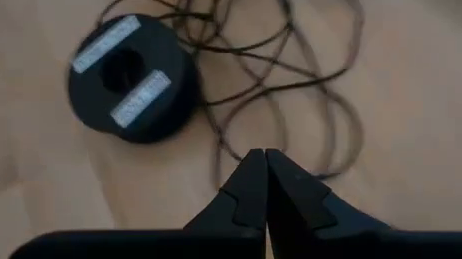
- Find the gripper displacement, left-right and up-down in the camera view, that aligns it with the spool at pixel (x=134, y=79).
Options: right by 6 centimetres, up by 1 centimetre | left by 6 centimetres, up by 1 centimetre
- left by 6 centimetres, up by 1 centimetre
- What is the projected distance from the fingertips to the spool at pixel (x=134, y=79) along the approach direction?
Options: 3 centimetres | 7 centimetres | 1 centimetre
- 7 centimetres
